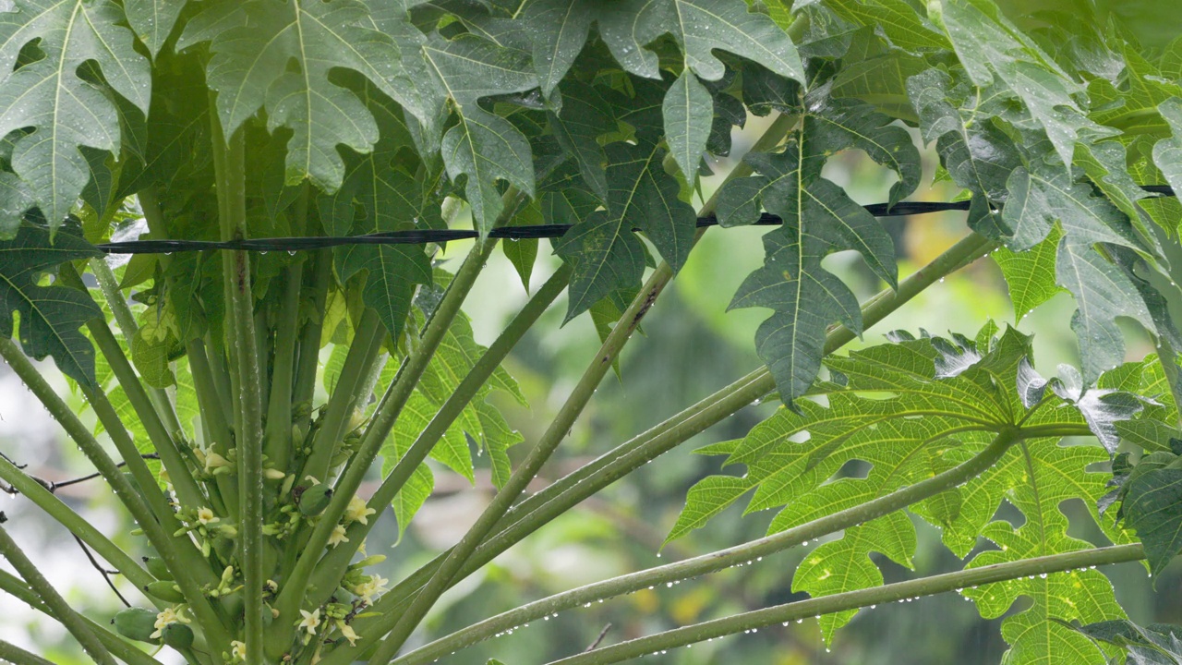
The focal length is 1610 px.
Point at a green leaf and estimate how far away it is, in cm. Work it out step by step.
Pixel: (382, 215)
Endpoints: (372, 88), (391, 333)
Size in the image = √((391 - 372)² + (333 - 88)²) = 246 px
Physical size ≈ 26.0 cm
Depth = focal length · physical size / size in the image = 1610 · 26.0 / 246 = 170.2 cm
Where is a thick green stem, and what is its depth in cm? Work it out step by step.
Pixel: (666, 438)
Endpoints: (325, 660), (987, 239)
Size in the image = √((987 - 325)² + (660 - 239)²) = 785 px
Physical size ≈ 92.3 cm
Depth = focal length · physical size / size in the image = 1610 · 92.3 / 785 = 189.3 cm
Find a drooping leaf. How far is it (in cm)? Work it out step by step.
Pixel: (814, 234)
Endpoints: (781, 396), (848, 101)
Size in the image = √((848 - 781)² + (396 - 101)²) = 303 px
Physical size ≈ 30.2 cm
Depth = focal length · physical size / size in the image = 1610 · 30.2 / 303 = 160.5 cm
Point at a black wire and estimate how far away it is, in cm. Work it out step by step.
Pixel: (468, 235)
Endpoints: (104, 251), (1172, 193)
Size in the image = √((1172 - 104)² + (251 - 193)²) = 1070 px
Physical size ≈ 112.8 cm
Depth = focal length · physical size / size in the image = 1610 · 112.8 / 1070 = 169.7 cm
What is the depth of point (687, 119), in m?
1.462
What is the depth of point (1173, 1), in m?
1.740
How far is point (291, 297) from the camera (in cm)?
182.7
